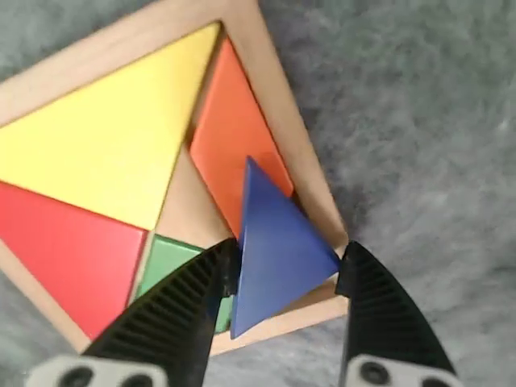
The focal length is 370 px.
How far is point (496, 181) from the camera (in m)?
0.13
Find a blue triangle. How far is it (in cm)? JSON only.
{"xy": [287, 260], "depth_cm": 12.4}
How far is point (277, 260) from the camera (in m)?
0.12
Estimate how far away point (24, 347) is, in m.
0.18
